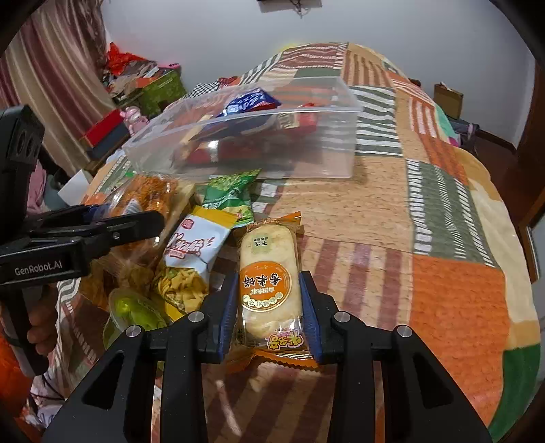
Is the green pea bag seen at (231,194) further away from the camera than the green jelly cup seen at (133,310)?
Yes
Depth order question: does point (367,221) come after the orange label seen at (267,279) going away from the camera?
Yes
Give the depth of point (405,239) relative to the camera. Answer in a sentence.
Seen from the camera, point (405,239) lies at a depth of 13.6cm.
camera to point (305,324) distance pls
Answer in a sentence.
Along the camera's viewing axis, point (305,324) is 8.3cm out.
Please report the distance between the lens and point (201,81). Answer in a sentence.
Point (201,81) lies at roughly 147.0cm from the camera.
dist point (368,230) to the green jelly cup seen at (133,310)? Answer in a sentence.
The Euclidean distance from point (368,230) to the green jelly cup seen at (133,310) measures 17.3cm.
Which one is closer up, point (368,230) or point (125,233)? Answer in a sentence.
In this photo, of point (368,230) and point (125,233), the one closer to the camera is point (125,233).
